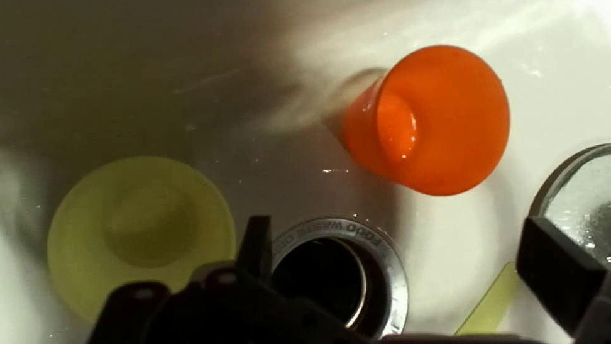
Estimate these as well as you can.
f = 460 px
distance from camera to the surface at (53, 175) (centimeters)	26.5
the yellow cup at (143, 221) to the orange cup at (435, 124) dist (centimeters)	19.0
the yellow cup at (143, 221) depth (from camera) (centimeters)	26.9
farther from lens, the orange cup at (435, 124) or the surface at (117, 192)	orange cup at (435, 124)
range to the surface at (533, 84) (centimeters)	34.1
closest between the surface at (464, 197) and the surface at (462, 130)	surface at (462, 130)
